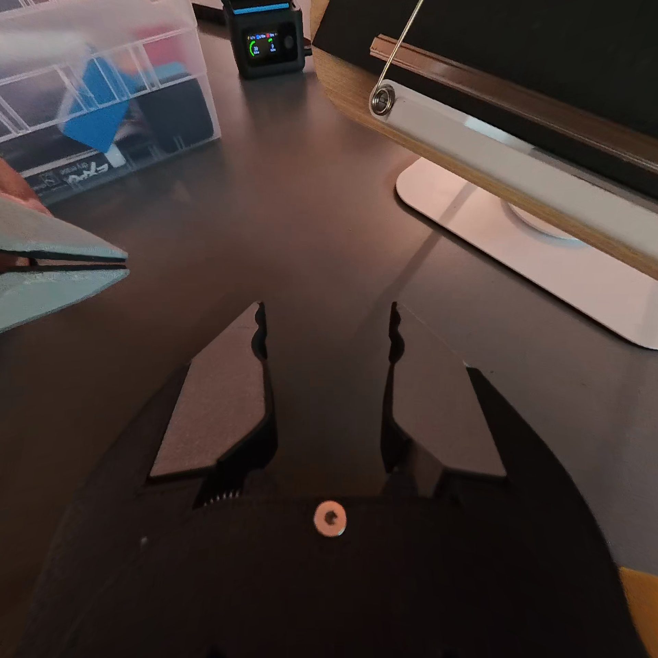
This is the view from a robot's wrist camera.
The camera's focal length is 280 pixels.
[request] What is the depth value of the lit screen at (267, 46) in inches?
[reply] 11.4 in
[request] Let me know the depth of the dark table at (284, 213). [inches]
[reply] 8.9 in
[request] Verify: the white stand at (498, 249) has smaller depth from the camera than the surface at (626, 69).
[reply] No
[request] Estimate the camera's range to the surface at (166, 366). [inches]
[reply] 6.8 in
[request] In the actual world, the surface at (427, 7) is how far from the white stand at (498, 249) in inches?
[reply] 5.6 in
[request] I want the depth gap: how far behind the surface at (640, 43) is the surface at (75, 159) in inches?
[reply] 5.0 in
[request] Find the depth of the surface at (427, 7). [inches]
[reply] 4.8 in
